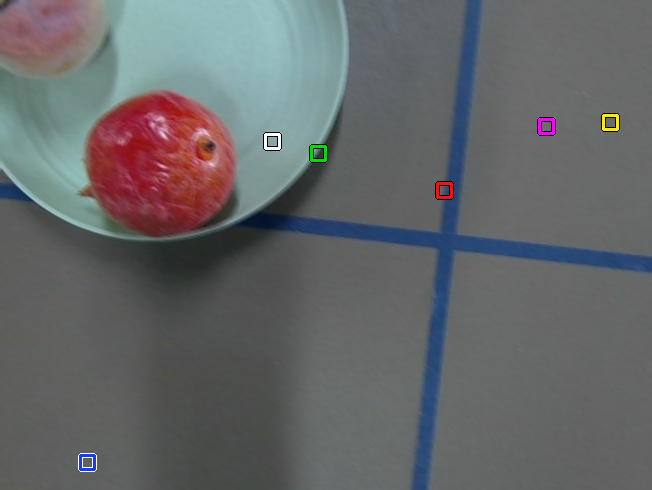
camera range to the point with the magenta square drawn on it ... 14.1 inches.
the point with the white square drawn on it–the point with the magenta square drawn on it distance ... 7.1 inches.
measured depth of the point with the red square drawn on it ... 14.1 inches.
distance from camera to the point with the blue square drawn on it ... 14.0 inches.
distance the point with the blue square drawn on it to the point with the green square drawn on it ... 9.7 inches.
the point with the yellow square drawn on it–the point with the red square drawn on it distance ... 4.7 inches.
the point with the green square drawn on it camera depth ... 14.1 inches.
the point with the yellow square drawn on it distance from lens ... 14.1 inches.
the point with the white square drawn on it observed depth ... 13.8 inches.
